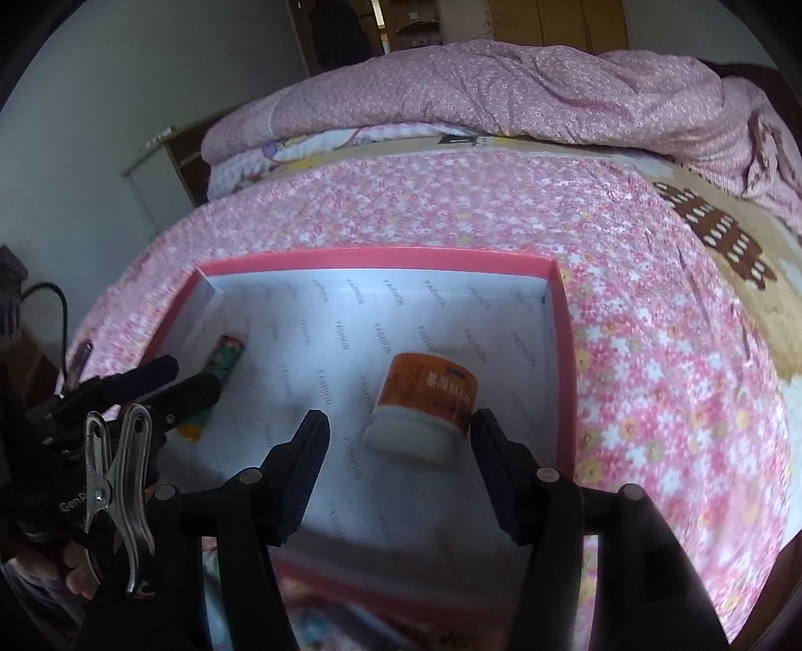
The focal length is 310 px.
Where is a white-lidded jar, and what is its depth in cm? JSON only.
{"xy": [424, 405], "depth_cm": 11.0}
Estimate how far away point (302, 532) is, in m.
0.127
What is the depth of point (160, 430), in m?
0.108
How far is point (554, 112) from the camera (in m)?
0.402
